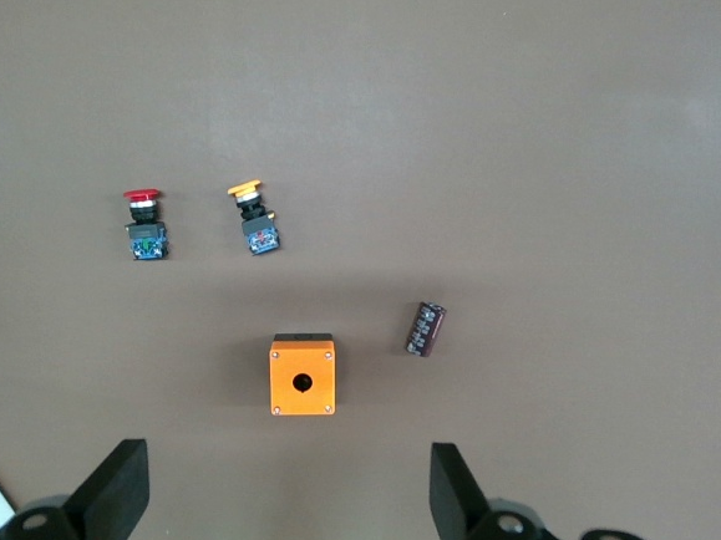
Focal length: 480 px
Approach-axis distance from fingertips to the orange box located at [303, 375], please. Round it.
38 centimetres.

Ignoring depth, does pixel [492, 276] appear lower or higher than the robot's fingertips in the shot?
Higher.

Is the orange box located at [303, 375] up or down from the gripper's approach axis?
Down.

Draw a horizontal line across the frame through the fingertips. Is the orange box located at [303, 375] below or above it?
Above.

